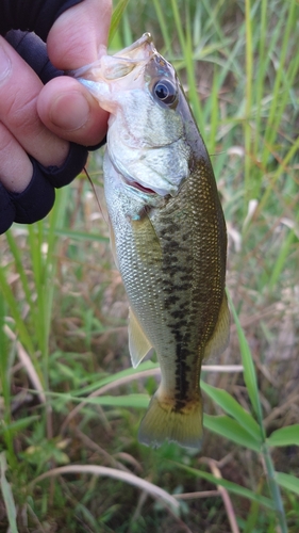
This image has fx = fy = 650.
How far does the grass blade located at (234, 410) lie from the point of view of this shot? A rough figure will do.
0.41 m
